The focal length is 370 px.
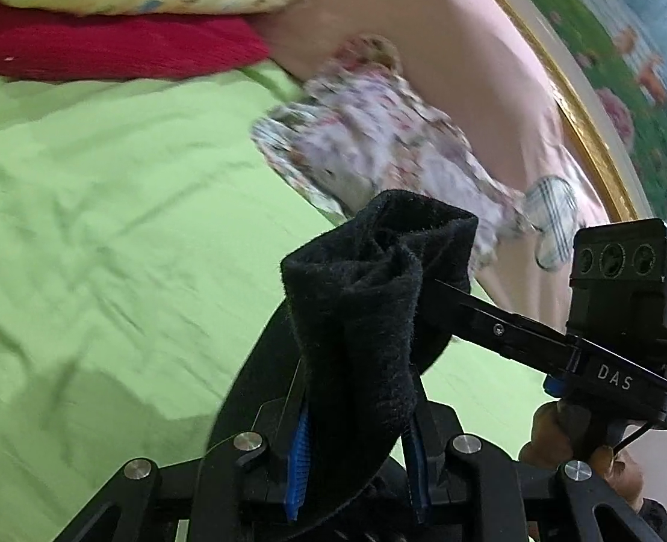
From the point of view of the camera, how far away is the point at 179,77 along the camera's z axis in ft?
1.29

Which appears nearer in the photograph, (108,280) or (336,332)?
(336,332)

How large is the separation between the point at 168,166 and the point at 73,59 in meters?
0.16

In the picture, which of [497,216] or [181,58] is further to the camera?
[497,216]

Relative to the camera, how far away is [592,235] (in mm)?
194

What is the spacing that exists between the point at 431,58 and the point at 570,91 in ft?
1.41

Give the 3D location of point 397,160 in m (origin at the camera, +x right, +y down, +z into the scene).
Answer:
(0.094, -0.165, 0.530)

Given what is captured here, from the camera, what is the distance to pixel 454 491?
0.07 m

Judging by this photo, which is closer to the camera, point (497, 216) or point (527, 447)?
point (527, 447)

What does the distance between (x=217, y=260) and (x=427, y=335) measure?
0.22 m

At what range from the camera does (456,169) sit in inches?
21.65

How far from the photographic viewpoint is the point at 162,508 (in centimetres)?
6.2

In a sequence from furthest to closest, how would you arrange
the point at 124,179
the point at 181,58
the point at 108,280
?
the point at 181,58, the point at 124,179, the point at 108,280

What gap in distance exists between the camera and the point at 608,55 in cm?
59.3

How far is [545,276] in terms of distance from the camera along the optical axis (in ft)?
2.29

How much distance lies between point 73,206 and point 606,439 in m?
0.37

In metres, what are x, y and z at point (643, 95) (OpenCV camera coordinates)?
(0.774, -0.455, 0.612)

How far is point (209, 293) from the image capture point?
0.29m

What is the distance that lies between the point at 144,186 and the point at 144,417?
0.19 m

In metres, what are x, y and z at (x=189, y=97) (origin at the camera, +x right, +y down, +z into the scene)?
(-0.182, -0.216, 0.402)

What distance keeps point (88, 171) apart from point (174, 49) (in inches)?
8.84

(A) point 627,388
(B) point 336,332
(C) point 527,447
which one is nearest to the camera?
(B) point 336,332

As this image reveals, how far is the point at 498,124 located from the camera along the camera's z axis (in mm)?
545
